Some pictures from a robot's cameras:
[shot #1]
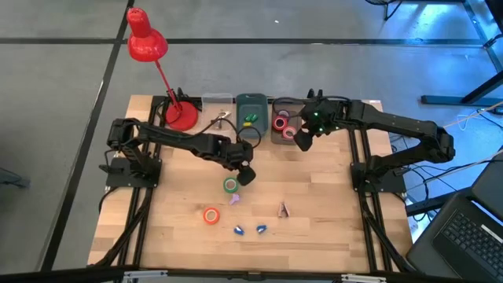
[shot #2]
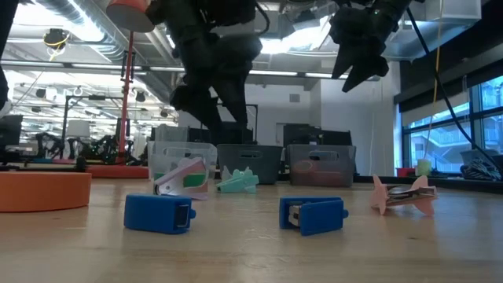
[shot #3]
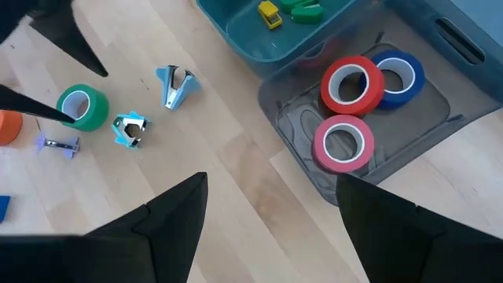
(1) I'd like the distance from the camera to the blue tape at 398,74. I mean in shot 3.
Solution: 11.5 in
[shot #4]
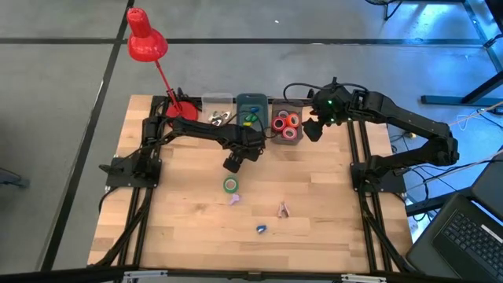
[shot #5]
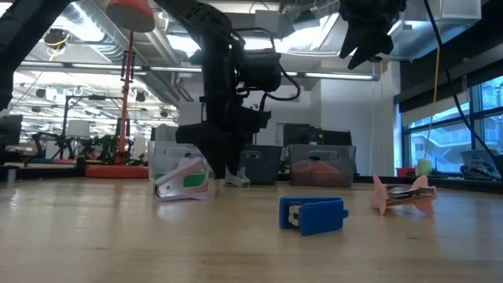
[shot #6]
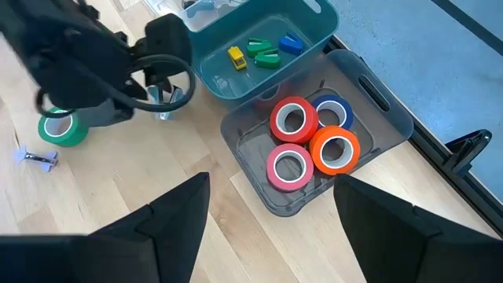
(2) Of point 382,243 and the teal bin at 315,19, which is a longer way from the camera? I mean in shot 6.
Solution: the teal bin at 315,19
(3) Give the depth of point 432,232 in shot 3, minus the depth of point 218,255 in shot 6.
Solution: -10.8 in
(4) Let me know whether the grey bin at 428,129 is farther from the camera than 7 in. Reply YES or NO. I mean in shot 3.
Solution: YES
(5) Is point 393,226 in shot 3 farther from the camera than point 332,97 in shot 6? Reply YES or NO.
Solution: NO
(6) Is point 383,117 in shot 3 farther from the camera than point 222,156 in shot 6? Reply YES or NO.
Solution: NO
